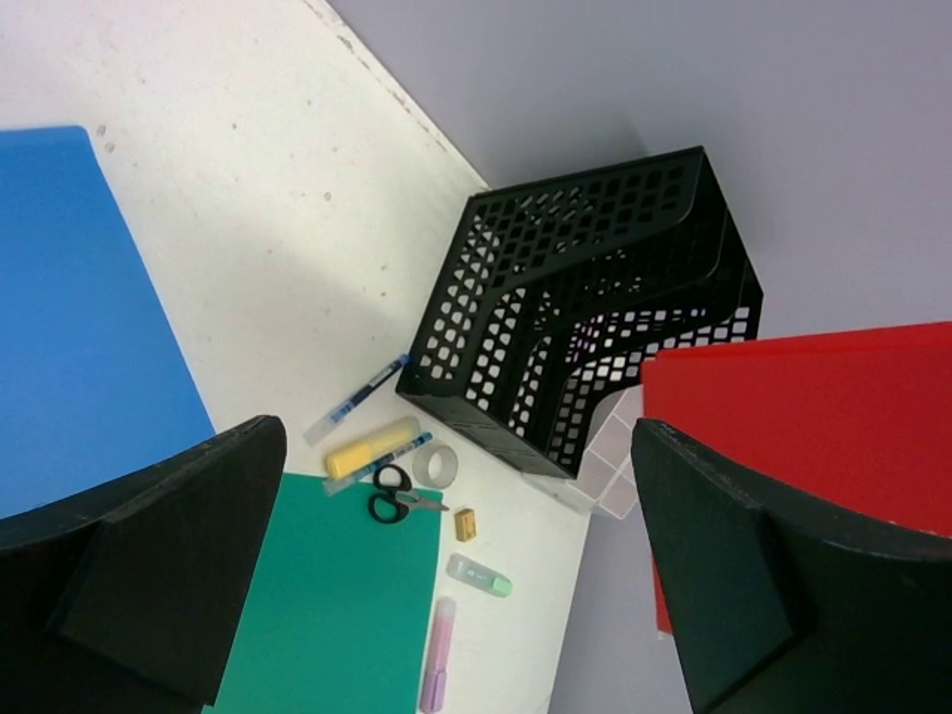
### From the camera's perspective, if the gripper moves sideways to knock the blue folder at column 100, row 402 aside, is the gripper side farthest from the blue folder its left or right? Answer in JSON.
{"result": "right"}

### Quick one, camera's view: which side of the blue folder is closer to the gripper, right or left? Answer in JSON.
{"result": "right"}

